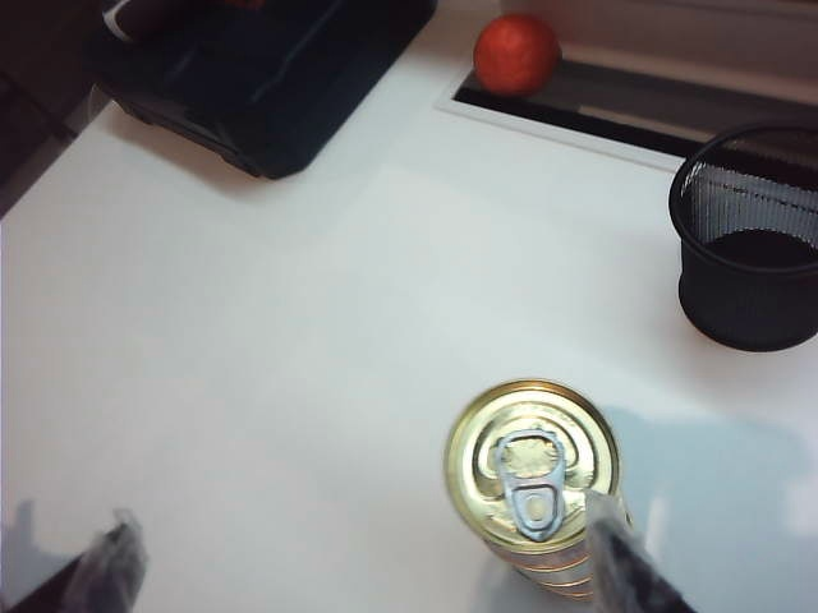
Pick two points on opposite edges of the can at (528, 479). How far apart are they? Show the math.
Actual size ≈ 4.6 cm
Endpoints: (445, 454), (584, 496)
Size in pixels = √((584 − 445)² + (496 − 454)²) = 145 px
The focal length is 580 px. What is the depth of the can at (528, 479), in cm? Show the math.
Distance from the camera = focal length × actual size / size in pixels = 580 × 4.6 / 145 = 18.4 cm
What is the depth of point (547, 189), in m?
0.459
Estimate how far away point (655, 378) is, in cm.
35.8
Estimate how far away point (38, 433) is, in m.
0.557
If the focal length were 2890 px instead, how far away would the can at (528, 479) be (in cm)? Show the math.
Distance from the camera = focal length × actual size / size in pixels = 2890 × 4.6 / 145 = 91.7 cm
